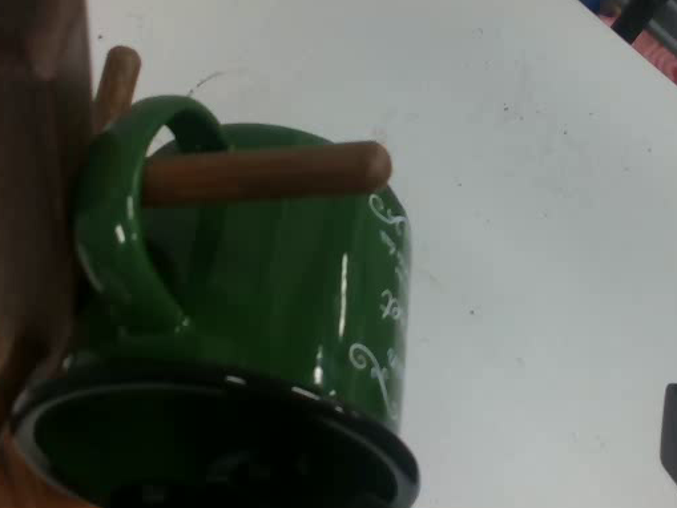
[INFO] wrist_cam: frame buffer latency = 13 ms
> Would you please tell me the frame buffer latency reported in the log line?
The reported frame buffer latency is 13 ms.
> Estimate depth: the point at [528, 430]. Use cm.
46.0
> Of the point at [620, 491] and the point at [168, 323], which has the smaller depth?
point at [168, 323]
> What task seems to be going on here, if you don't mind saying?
Hanging or removing a mug on a rack
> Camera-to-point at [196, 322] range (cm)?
16.1
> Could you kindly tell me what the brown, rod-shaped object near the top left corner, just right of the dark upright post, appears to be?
A wooden peg
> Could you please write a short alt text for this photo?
A green mug with white lettering hangs by its handle on a wooden peg above a pale surface.
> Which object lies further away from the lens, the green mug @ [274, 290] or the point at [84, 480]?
point at [84, 480]
